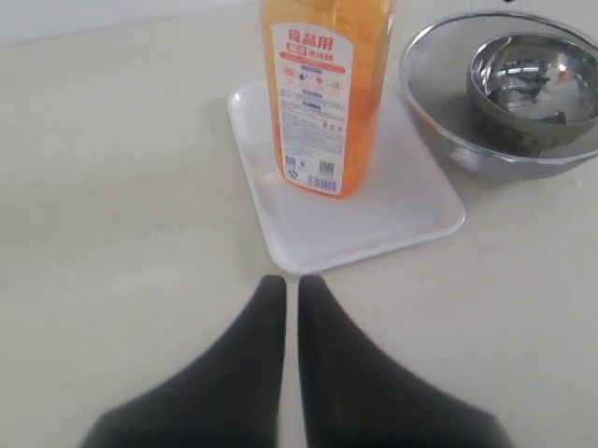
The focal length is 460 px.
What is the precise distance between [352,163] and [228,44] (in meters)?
0.312

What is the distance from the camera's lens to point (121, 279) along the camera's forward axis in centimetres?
43.5

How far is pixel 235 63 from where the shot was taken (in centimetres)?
61.5

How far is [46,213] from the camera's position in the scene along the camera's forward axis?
482 mm

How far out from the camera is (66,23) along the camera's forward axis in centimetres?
64.0

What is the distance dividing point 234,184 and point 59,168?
0.200 m

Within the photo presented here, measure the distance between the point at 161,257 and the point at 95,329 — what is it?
84 millimetres

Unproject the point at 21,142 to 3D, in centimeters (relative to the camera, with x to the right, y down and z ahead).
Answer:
(-32.1, -7.1, 54.3)

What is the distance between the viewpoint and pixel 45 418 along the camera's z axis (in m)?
0.363

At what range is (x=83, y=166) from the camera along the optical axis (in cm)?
51.8

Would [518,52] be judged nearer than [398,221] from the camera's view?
No

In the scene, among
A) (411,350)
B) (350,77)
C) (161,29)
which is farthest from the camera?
(161,29)

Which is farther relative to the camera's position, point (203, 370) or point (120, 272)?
point (120, 272)

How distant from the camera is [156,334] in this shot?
0.401 m

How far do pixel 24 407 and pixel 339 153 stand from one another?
33.3cm

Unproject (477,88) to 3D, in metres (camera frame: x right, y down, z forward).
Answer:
(0.184, -0.117, 0.472)

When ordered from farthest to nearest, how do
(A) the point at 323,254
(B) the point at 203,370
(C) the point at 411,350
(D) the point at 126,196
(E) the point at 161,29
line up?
(E) the point at 161,29 > (D) the point at 126,196 > (A) the point at 323,254 > (C) the point at 411,350 > (B) the point at 203,370

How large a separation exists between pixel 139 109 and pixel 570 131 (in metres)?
0.475

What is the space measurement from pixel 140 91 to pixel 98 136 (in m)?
0.084

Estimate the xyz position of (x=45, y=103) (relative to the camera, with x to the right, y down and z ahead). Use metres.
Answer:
(-0.314, -0.125, 0.581)

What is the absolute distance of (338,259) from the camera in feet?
1.424

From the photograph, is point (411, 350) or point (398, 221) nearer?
point (411, 350)

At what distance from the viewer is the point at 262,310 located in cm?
9.4
